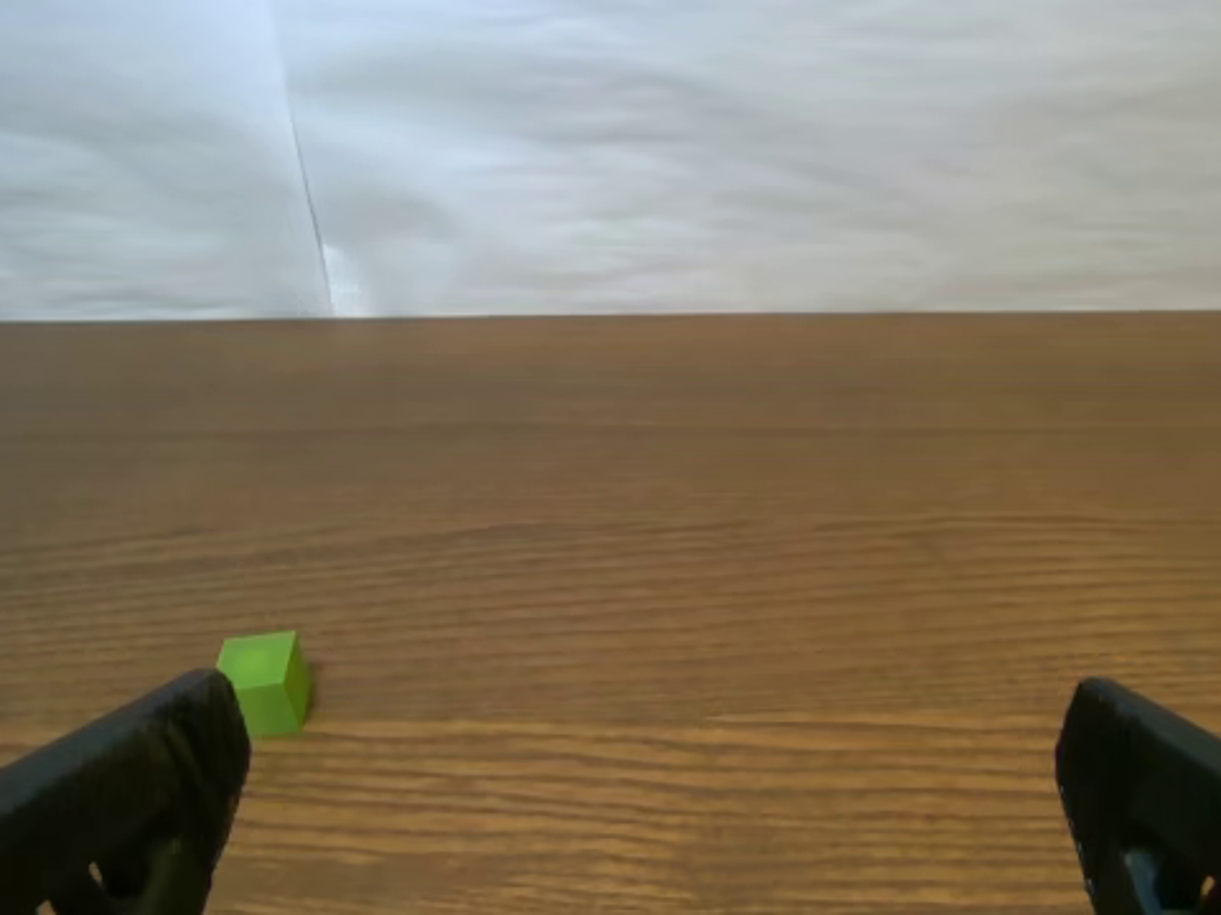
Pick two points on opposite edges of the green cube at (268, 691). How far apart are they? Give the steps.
Actual size ≈ 3.7 cm
Edge pixels: (255, 637), (280, 736)
Size in pixels = √((280 - 255)² + (736 - 637)²) = 102 px
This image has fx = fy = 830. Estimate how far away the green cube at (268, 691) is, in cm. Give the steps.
Depth = focal length × actual size / size in pixels = 830 × 3.7 / 102 = 30.1 cm
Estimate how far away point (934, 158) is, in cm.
56.6
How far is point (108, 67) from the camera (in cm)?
53.1
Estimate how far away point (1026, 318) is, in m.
0.62
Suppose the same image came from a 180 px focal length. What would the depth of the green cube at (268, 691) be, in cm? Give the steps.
Depth = focal length × actual size / size in pixels = 180 × 3.7 / 102 = 6.5 cm
